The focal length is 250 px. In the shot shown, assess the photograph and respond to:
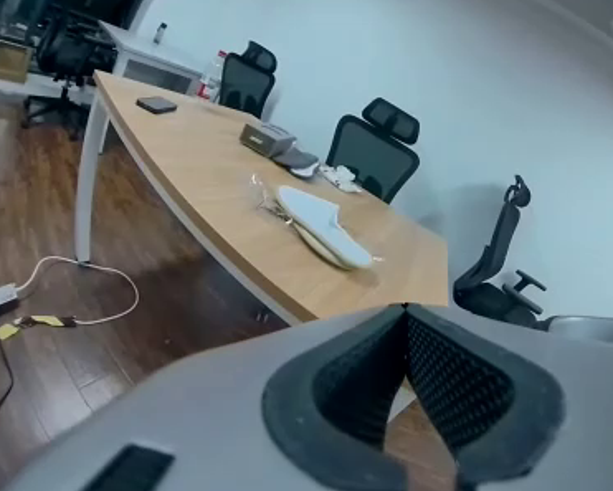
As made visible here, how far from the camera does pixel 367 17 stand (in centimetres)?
148.8

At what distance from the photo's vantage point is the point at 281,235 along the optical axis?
1.548ft

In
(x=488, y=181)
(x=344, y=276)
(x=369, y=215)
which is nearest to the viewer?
(x=344, y=276)

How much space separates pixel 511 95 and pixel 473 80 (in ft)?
1.018

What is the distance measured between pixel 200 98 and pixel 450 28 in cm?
179.6

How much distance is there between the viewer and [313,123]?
1.950 m

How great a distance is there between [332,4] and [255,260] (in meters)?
2.435

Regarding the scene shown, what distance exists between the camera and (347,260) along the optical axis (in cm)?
44.4

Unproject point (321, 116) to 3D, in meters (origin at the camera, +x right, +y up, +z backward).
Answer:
(0.073, 1.043, -1.901)

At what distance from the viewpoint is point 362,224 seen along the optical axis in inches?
27.53

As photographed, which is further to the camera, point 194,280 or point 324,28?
point 324,28

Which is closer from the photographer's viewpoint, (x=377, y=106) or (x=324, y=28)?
(x=377, y=106)

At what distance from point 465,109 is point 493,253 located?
1.054 metres

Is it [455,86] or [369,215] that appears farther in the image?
[455,86]

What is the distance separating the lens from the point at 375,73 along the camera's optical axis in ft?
5.207

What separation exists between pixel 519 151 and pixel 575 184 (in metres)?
0.519

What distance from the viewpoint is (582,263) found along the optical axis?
1148 mm

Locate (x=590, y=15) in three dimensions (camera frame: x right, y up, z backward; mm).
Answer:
(1870, 1575, -481)

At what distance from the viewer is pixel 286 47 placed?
1.906m

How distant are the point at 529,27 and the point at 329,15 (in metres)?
1.712

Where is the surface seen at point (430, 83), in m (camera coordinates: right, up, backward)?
(0.841, 1.177, -1.401)

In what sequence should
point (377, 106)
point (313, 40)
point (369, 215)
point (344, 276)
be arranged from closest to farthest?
point (344, 276) → point (369, 215) → point (377, 106) → point (313, 40)

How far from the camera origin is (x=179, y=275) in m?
1.333
